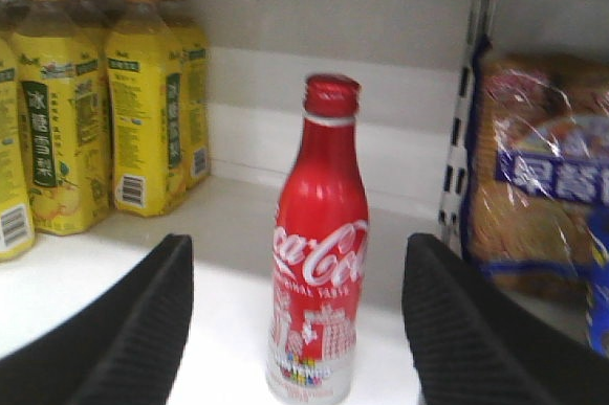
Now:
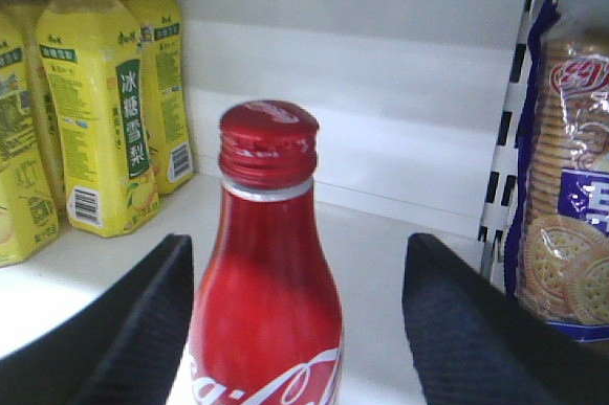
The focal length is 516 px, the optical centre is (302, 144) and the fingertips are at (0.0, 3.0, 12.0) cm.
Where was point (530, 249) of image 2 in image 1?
[477, 211]
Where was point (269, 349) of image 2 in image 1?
[331, 214]
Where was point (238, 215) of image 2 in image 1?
[314, 134]
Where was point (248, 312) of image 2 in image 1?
[319, 192]
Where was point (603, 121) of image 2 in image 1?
[522, 116]
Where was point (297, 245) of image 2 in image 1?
[346, 155]
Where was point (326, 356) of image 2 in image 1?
[362, 223]
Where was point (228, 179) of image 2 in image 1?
[310, 112]
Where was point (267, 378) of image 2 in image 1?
[330, 231]
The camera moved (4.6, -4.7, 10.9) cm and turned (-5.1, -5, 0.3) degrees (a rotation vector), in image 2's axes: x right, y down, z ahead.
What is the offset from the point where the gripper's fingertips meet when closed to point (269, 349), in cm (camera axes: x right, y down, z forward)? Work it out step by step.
Same point in image 1: (331, 214)
Lens distortion: small
Without the rotation = (331, 214) rotated by (5.1, 5, -0.3) degrees = (376, 168)
Shift in y = 168 - 349 = -181 px
Pixels from centre = 168 - 144 = 24 px
Depth = (focal length * move down - pixels from centre * move ahead) / shift = (516 * (-4.7) - 24 * 10.9) / (-181) = (-2425.2 - 261.6) / (-181) = -2686.8 / (-181) = 14.8 cm
Right of the camera = (x - centre x) * depth / focal length = (269 - 302) * 14.8 / 516 = -0.9 cm
Down from the camera = (y - centre y) * depth / focal length = (349 - 144) * 14.8 / 516 = 5.9 cm
From the fingertips = (right, down, depth) - fingertips = (-0.9, 5.9, 14.8) - (0.0, 3.0, 12.0) = (-0.9, 2.9, 2.8) cm
Between the fingers? no
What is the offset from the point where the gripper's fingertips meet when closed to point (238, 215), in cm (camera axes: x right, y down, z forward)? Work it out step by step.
Same point in image 1: (314, 134)
Lens distortion: small
Without the rotation = (314, 134) rotated by (5.1, 5, -0.3) degrees = (359, 87)
Shift in y = 87 - 215 = -128 px
Pixels from centre = 87 - 144 = -57 px
Depth = (focal length * move down - pixels from centre * move ahead) / shift = (516 * (-4.7) - (-57) * 10.9) / (-128) = (-2425.2 - (-621.3)) / (-128) = -1803.9 / (-128) = 14.1 cm
Right of the camera = (x - centre x) * depth / focal length = (238 - 302) * 14.1 / 516 = -1.7 cm
Down from the camera = (y - centre y) * depth / focal length = (215 - 144) * 14.1 / 516 = 1.9 cm
From the fingertips = (right, down, depth) - fingertips = (-1.7, 1.9, 14.1) - (0.0, 3.0, 12.0) = (-1.7, -1.1, 2.1) cm
Between the fingers? no
